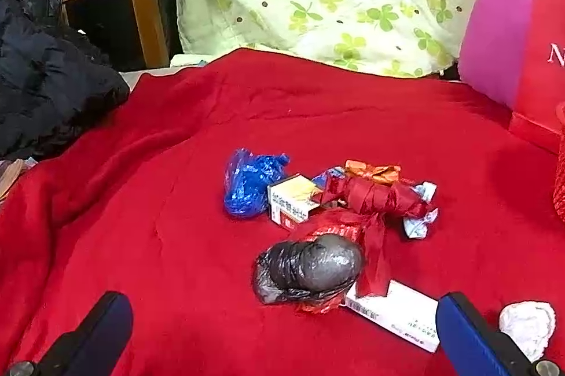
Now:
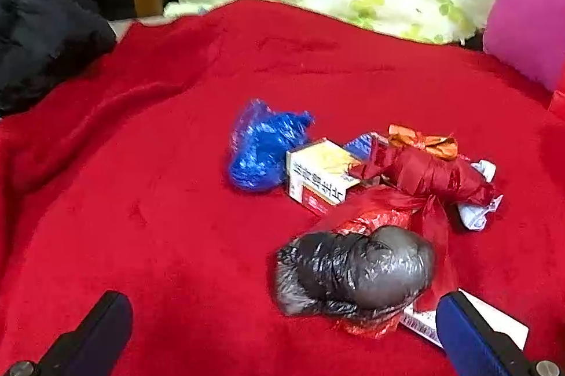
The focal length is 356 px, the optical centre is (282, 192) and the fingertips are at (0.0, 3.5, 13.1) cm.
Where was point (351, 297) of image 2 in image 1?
[303, 284]
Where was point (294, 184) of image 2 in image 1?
[274, 210]
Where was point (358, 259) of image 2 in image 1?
[305, 256]
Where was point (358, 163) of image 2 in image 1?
[319, 192]
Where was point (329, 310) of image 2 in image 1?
[290, 295]
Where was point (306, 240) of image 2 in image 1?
[275, 247]
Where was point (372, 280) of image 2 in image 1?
[313, 269]
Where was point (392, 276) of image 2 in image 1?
[327, 266]
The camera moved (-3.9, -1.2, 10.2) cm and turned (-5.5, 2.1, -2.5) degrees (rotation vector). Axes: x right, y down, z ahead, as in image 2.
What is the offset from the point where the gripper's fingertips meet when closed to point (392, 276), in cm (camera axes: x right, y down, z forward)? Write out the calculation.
In image 1: (327, 266)
Lens distortion: too large to triangulate
Estimated depth ≈ 19.2 cm
Right of the camera ≈ 6.3 cm
Down from the camera ≈ 4.8 cm
From the fingertips = (right, down, depth) - fingertips = (6.3, 4.8, 19.2) - (0.0, 3.5, 13.1) = (6.3, 1.3, 6.1) cm
Between the fingers? no
